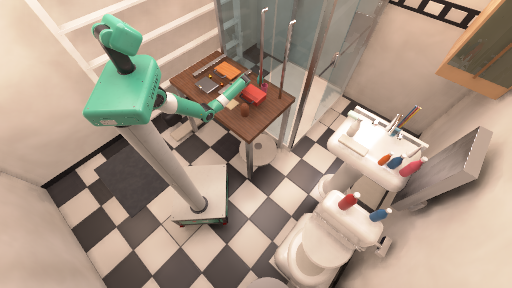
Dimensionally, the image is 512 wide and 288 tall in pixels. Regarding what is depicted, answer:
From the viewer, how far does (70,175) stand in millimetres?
2269

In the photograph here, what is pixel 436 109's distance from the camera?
2.267 meters

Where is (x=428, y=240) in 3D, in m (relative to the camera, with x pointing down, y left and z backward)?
(0.483, -0.864, -1.040)

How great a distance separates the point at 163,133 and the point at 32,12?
1436 millimetres

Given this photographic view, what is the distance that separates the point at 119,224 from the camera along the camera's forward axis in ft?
6.608

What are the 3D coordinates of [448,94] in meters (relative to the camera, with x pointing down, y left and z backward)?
(-0.501, -1.949, -2.104)

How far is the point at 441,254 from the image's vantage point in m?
0.899

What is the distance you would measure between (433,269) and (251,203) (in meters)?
1.479

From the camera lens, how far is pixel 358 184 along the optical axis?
7.350ft

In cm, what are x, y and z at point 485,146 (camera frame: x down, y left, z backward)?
(1.2, -108.7, -98.4)

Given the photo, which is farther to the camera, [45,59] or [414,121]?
[414,121]

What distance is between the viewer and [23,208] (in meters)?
1.664

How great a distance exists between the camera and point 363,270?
1.448 metres

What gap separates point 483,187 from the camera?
947 mm

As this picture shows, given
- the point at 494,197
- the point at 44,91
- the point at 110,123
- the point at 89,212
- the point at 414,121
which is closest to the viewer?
the point at 110,123

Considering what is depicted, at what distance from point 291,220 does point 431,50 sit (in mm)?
2101

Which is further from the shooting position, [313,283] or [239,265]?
[239,265]

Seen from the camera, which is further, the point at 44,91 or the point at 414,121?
the point at 414,121

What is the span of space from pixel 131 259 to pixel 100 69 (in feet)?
5.761

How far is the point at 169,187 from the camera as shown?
2.206 meters

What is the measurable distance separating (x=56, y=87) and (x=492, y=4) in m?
3.211

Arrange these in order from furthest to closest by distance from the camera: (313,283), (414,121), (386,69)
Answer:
(414,121) > (386,69) > (313,283)

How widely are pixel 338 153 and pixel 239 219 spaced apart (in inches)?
45.63
